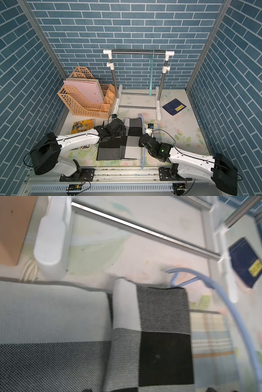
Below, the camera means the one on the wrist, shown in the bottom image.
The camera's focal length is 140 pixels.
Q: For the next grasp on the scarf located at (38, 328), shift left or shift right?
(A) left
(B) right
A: A
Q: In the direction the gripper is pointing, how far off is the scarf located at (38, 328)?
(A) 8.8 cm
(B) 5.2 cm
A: A
